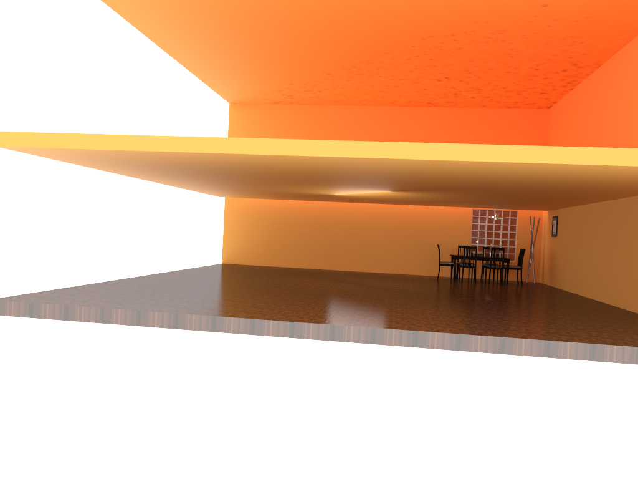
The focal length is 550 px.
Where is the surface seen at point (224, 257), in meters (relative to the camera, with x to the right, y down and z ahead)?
(-2.48, 0.48, 14.49)

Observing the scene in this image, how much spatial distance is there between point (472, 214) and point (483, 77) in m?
3.75

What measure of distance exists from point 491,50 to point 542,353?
6.00 meters

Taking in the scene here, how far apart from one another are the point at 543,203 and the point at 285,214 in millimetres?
6354

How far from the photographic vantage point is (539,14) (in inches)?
309

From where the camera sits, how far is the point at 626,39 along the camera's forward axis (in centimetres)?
865

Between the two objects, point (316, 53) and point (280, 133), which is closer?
point (316, 53)

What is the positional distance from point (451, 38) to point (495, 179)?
10.7 ft

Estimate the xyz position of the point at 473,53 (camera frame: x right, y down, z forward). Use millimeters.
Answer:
(2700, -3245, 9674)

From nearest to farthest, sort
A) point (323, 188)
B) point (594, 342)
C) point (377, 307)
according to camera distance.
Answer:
point (594, 342)
point (377, 307)
point (323, 188)

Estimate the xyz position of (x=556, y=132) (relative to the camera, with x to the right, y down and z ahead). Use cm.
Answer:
(543, -245, 1265)

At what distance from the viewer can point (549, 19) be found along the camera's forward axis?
26.3ft

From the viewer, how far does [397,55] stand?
9.94m

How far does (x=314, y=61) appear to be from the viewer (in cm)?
1054

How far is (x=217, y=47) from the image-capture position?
9.99 m

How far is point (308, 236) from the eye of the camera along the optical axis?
14.2m

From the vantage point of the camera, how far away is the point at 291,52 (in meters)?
10.1

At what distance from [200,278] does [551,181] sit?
6.10 meters

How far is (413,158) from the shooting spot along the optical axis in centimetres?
553

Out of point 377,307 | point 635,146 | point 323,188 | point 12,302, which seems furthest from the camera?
point 323,188

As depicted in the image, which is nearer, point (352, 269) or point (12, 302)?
point (12, 302)

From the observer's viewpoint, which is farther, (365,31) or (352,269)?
(352,269)

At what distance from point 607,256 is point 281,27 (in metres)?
6.56
